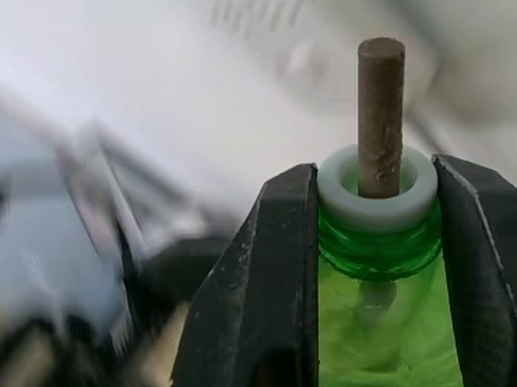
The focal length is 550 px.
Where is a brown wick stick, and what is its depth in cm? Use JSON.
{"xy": [380, 55], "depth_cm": 8.0}
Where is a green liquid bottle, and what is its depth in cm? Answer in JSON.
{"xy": [390, 386], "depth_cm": 10.3}
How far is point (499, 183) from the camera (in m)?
0.082
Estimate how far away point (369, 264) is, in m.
0.091
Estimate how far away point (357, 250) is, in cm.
9.0
